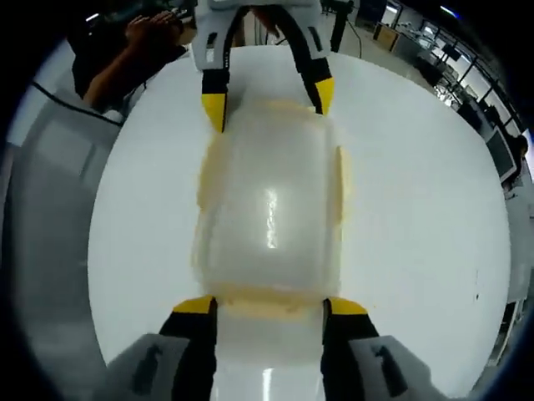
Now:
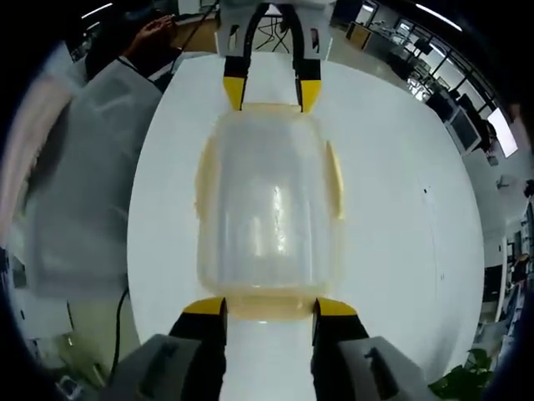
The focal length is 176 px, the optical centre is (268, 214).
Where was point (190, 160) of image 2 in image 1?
[138, 304]
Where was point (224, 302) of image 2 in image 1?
on the gripper
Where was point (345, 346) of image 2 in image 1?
on the gripper
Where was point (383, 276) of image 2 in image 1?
out of view
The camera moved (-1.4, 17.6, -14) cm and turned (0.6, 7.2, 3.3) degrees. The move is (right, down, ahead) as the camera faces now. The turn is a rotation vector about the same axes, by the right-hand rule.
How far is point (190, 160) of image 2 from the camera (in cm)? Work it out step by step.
Same point in image 1: (138, 304)
Lens distortion: too large to triangulate
Estimated depth ≈ 24.0 cm
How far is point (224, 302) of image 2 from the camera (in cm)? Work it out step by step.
Same point in image 1: it moves with the camera, so can't triangulate
Estimated depth ≈ 9.6 cm
